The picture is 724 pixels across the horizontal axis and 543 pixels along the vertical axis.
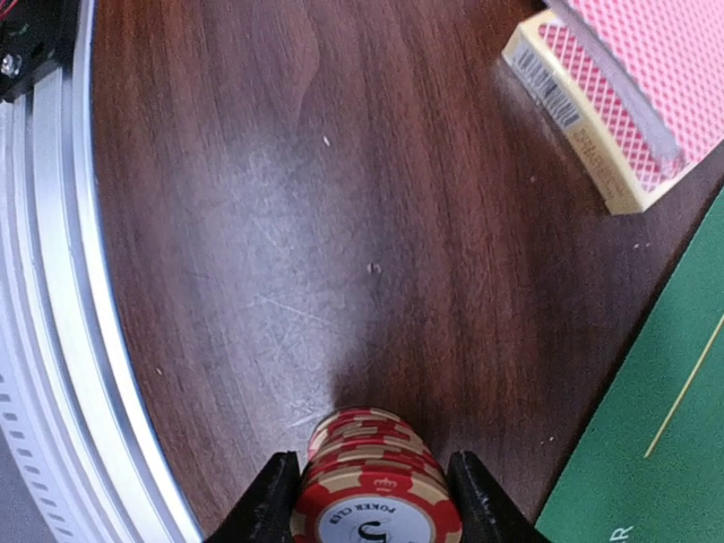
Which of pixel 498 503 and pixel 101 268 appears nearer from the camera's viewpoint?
pixel 498 503

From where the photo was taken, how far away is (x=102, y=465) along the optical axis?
13.2 cm

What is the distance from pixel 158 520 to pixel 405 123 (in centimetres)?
19.5

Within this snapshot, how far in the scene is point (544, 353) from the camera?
4.48 inches

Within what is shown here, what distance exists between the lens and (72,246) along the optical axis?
12.5 cm

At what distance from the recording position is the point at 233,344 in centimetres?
12.2

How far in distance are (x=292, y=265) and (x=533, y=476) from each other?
0.114m

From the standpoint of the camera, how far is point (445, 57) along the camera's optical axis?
0.109m

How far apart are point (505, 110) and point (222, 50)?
0.325 feet

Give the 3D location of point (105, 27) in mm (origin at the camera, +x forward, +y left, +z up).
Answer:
(118, 115, 106)

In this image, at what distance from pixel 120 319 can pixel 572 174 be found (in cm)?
16.9

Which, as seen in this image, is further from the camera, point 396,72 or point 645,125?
point 396,72

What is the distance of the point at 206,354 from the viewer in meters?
0.123

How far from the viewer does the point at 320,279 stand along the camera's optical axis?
0.118 m

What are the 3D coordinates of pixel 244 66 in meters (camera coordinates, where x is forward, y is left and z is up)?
(0.114, 0.042, 0.069)

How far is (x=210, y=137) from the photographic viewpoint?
11.7cm

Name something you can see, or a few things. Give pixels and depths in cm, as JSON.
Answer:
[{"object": "yellowish card box", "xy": [577, 113], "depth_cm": 9.2}]
